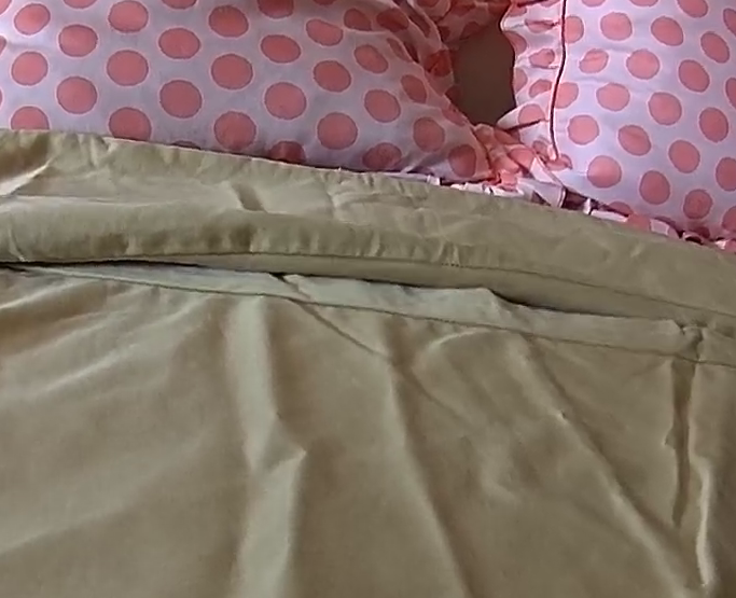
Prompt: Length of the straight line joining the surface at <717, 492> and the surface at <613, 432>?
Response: 44 mm

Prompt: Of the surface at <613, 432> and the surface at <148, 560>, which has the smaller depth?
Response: the surface at <148, 560>

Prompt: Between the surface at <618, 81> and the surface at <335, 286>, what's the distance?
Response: 377 mm

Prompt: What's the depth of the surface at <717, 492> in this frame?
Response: 190 mm

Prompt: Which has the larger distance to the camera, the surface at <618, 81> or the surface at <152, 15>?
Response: the surface at <618, 81>

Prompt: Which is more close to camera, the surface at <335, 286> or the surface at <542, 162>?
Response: the surface at <335, 286>

